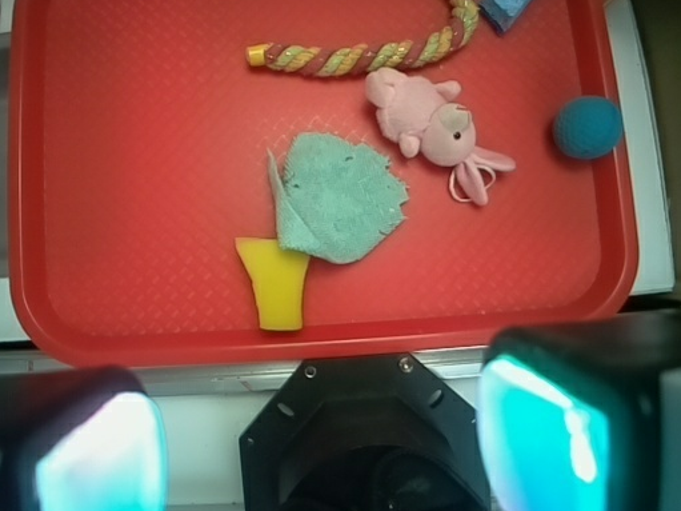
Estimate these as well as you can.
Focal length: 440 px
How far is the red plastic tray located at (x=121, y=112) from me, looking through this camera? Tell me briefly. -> From the lens, the red plastic tray located at (x=121, y=112) is about 28.0 cm away.
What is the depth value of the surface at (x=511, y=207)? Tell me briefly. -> The depth of the surface at (x=511, y=207) is 29.4 cm.
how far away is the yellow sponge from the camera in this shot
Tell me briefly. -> The yellow sponge sits 25.8 cm from the camera.
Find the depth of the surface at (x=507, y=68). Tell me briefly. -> Along the camera's viewing axis, the surface at (x=507, y=68) is 29.7 cm out.
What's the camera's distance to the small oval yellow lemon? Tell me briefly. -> The camera can't see the small oval yellow lemon from here.
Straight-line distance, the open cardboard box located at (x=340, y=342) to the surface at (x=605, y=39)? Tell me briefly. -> This image doesn't seem to have an open cardboard box in it.
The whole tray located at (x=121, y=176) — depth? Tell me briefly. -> The whole tray located at (x=121, y=176) is at a depth of 27.9 cm.
